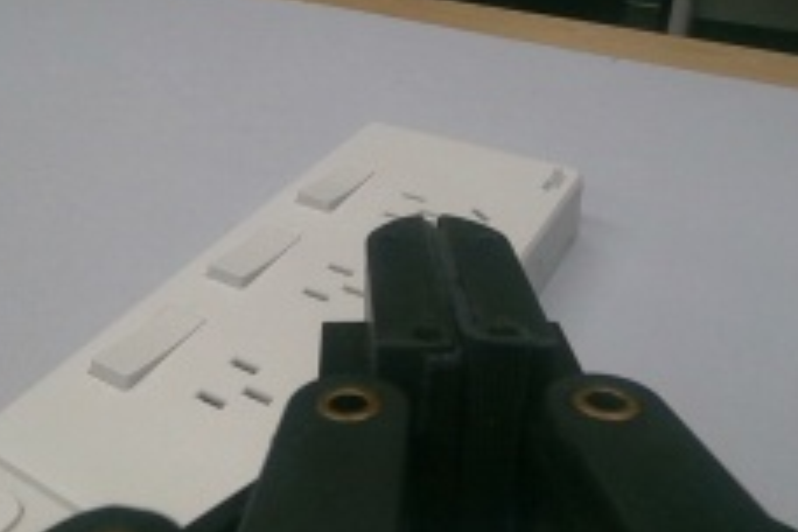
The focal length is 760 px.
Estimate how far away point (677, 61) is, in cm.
43.8
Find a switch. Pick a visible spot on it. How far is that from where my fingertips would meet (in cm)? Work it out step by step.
Where the fingertips would meet: pixel (409, 275), depth: about 11.2 cm
Switch: pixel (124, 362), depth: about 18.9 cm
Forward = object depth - fingertip depth = 18.9 - 11.2 = 7.7 cm
Right of the fingertips: about -6.5 cm
Down from the fingertips: about 2.6 cm
Total distance = sqrt(forward^2 + right^2 + down^2) = sqrt(7.7^2 + (-6.5)^2 + 2.6^2) = 10.4 cm
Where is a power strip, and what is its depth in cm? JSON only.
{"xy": [141, 428], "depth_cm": 17.6}
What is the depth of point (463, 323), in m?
0.080
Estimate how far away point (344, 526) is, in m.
0.056
